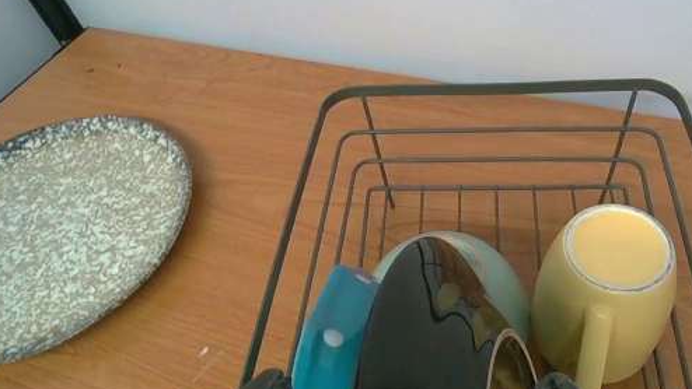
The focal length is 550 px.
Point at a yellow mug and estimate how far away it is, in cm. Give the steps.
Position in the image: (605, 287)
Endpoints: (546, 257), (662, 334)
Size in the image = √((662 − 546)² + (334 − 257)²) = 139 px
True size ≈ 7.4 cm
Depth = focal length × true size / size in the image = 550 × 7.4 / 139 = 29.3 cm
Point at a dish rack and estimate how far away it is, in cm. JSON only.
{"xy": [397, 168], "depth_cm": 50.7}
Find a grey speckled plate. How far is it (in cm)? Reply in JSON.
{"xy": [73, 207], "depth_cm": 50.6}
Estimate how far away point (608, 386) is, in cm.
36.2
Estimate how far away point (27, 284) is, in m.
0.455
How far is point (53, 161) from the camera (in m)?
0.548
